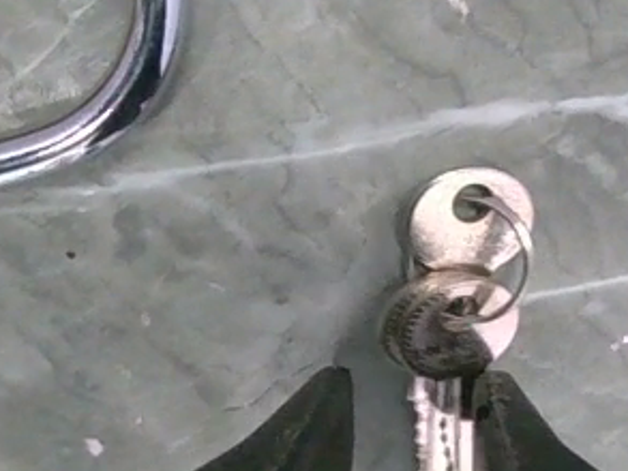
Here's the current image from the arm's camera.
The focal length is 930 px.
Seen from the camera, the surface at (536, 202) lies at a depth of 139 millimetres.
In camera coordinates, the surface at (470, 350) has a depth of 141 millimetres.
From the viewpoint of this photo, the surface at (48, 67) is 140 millimetres away.
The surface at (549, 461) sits 97 millimetres from the camera.
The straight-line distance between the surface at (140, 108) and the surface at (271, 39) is 21 millimetres.
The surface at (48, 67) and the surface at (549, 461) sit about 90 millimetres from each other.
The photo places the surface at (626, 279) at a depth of 142 millimetres.
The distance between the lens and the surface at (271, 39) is 135 millimetres.
